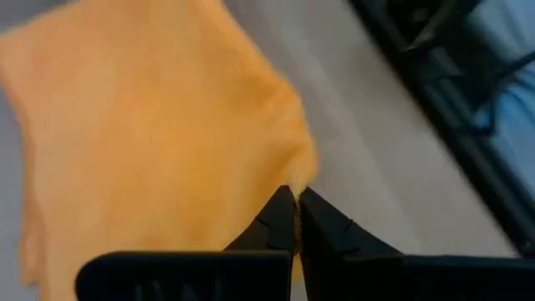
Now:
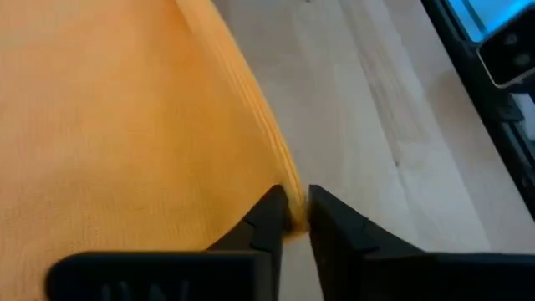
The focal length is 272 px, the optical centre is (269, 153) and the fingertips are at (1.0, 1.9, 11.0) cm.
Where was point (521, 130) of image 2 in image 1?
[445, 87]
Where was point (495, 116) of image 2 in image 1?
[417, 78]
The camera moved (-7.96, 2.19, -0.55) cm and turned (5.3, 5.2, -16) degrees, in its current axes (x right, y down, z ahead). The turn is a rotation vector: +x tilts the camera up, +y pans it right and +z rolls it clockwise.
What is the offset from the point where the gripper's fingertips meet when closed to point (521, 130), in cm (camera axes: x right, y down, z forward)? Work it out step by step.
Same point in image 1: (445, 87)
Lens distortion: small
Corrected for the turn = (445, 87) rotated by (-5.3, -5.2, 16) degrees = (418, 160)
Parallax in x = 418 − 521 = -103 px
Pixels from centre = 418 − 269 = 149 px
Depth = (focal length × move right − pixels from centre × move ahead) / parallax = (272 × (-7.96) − 149 × (-0.55)) / (-103) = (-2165.12 − (-81.95)) / (-103) = -2083.17 / (-103) = 20.2 cm
Right of the camera ≈ 18.9 cm
Down from the camera ≈ -1.8 cm
Offset = (right, down, depth) − fingertips = (18.9, -1.8, 20.2) − (1.0, 1.9, 11.0) = (17.9, -3.7, 9.2) cm
Would closing now pinch that exact spot? no
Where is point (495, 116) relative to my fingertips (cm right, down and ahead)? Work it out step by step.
Same point in image 1: (417, 78)
Lens distortion: small
Corrected for the turn = (417, 78) rotated by (-5.3, -5.2, 16) degrees = (395, 144)
Parallax in x = 395 − 495 = -100 px
Pixels from centre = 395 − 269 = 126 px
Depth = (focal length × move right − pixels from centre × move ahead) / parallax = (272 × (-7.96) − 126 × (-0.55)) / (-100) = (-2165.12 − (-69.3)) / (-100) = -2095.82 / (-100) = 21.0 cm
Right of the camera ≈ 17.7 cm
Down from the camera ≈ -2.9 cm
Offset = (right, down, depth) − fingertips = (17.7, -2.9, 21.0) − (1.0, 1.9, 11.0) = (16.7, -4.8, 10.0) cm
Would closing now pinch that exact spot? no
